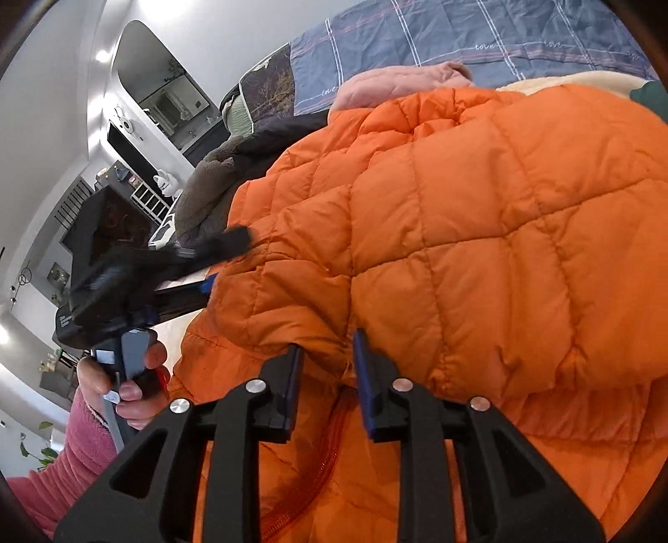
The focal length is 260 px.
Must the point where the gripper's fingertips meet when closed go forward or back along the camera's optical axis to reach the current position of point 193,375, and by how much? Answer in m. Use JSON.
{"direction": "forward", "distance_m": 0.065}

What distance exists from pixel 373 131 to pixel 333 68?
896mm

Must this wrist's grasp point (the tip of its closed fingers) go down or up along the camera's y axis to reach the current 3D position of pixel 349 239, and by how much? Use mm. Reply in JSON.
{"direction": "up", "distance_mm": 56}

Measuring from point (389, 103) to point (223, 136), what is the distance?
3.16 m

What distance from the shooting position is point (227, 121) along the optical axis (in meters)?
1.35

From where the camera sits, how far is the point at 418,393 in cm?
7.5

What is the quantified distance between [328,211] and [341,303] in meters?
0.06

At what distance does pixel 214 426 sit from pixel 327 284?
3.52 inches

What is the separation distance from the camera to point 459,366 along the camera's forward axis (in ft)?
0.31

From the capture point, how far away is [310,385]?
126 mm

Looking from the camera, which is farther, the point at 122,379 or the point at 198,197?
the point at 198,197

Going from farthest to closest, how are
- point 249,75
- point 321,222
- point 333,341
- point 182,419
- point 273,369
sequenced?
point 249,75 → point 321,222 → point 333,341 → point 273,369 → point 182,419

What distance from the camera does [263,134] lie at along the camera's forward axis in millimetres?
376

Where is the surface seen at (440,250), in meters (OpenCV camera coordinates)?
(0.050, -0.010, 0.109)

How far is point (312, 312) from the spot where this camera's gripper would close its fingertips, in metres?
0.02

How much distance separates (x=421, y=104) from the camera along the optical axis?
192 millimetres

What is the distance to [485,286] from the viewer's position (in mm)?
92

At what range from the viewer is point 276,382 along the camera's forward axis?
0.09 m

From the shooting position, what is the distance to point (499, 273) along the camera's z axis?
9.1 cm

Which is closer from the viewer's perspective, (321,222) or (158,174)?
(321,222)

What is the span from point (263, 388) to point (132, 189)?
4247 millimetres

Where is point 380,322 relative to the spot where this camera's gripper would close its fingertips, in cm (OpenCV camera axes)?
(2.3, -1.3, -1.1)

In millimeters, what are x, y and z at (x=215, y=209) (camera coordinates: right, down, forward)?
(-243, -133, 500)

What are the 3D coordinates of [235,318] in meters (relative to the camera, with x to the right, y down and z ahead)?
(-0.053, 0.026, 0.137)

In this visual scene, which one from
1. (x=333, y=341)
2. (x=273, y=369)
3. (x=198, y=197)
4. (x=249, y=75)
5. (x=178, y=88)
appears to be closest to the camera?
(x=273, y=369)

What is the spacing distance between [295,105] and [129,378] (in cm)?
111.1

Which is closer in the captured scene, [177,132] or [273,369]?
[273,369]
